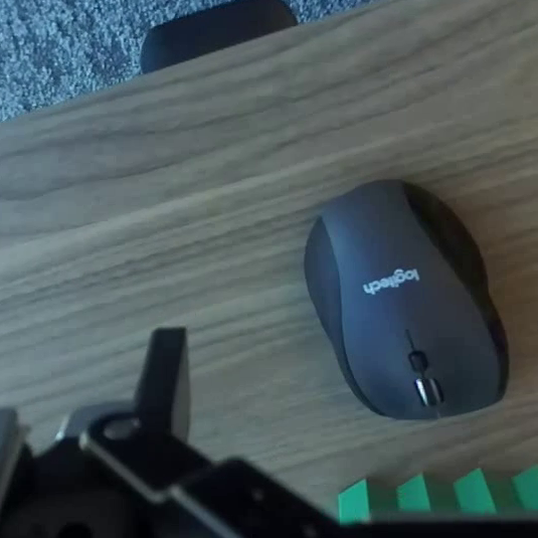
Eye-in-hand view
Query: Can I get the width of the mouse at 405,306? Use millimetres.
Result: Approx. 66 mm.
Query: From the image, estimate how long the mouse at 405,306 really is. Use millimetres.
Result: Approx. 98 mm.
Query: depth from camera for the wood-look table at 68,246
Use millimetres.
Result: Approx. 318 mm.
